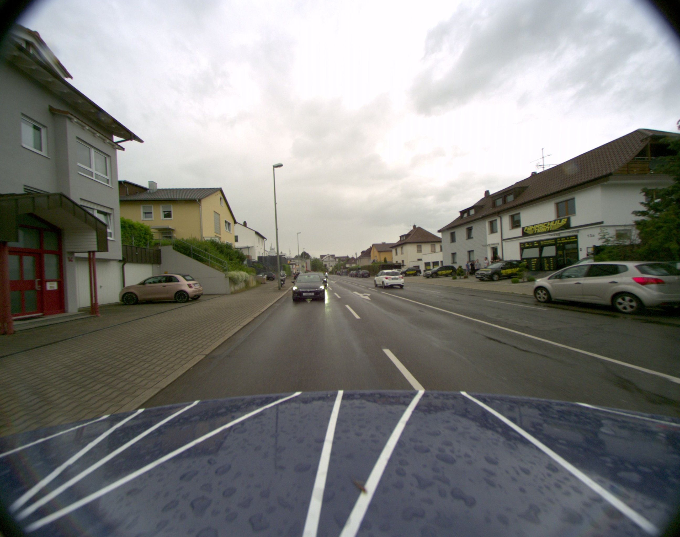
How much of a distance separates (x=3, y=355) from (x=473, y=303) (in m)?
13.9

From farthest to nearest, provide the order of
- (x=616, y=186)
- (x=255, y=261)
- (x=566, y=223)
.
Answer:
(x=255, y=261)
(x=566, y=223)
(x=616, y=186)

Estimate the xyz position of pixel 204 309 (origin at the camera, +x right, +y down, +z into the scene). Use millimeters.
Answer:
(-6046, 1700, 10557)

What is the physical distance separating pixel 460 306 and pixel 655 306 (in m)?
5.02

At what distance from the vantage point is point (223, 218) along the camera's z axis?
1164 inches

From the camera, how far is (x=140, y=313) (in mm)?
9805

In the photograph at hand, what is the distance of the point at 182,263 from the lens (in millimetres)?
16832

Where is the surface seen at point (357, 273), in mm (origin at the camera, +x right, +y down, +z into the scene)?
(3721, 459, 53787)

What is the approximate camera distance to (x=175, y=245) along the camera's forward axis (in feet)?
55.7

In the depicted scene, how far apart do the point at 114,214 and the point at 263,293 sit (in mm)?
9394

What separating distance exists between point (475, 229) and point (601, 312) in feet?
72.6

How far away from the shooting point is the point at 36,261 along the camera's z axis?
7.56 metres

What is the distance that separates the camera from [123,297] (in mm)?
11810

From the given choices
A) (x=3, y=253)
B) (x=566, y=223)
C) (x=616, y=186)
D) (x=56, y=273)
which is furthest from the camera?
(x=566, y=223)

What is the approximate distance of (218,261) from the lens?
18.3m

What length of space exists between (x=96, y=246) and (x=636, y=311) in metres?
17.4

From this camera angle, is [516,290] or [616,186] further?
[616,186]

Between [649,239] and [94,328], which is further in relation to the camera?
[649,239]

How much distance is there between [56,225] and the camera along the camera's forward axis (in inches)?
309

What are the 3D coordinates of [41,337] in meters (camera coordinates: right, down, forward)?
(-7.93, 1.76, 6.31)

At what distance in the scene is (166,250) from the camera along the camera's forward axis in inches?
665

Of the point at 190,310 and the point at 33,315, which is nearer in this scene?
the point at 33,315

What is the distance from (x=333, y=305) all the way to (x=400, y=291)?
7.01m
